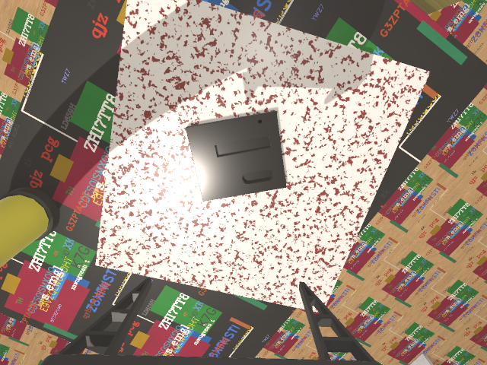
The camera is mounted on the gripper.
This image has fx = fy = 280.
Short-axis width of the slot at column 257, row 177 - 1.8 centimetres
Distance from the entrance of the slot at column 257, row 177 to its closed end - 0.9 centimetres
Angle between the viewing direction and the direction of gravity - 18°
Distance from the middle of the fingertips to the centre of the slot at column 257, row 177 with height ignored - 3.9 centimetres
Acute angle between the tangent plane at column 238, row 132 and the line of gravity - 90°
